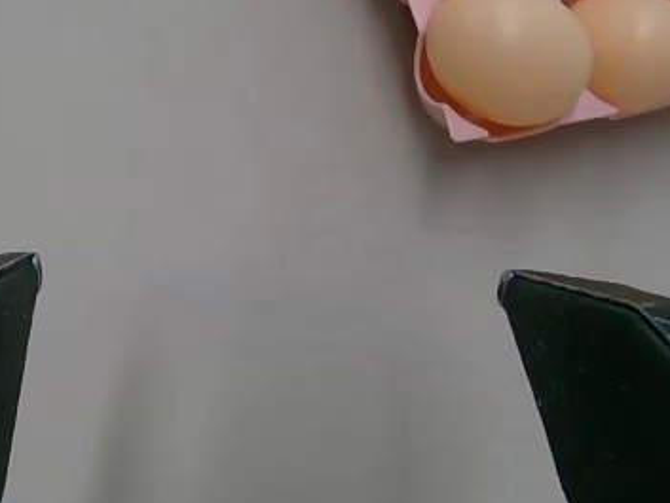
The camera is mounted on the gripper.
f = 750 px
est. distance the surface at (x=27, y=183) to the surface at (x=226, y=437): 90 millimeters
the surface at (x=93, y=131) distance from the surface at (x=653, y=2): 172 millimeters
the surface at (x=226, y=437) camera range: 191 millimeters
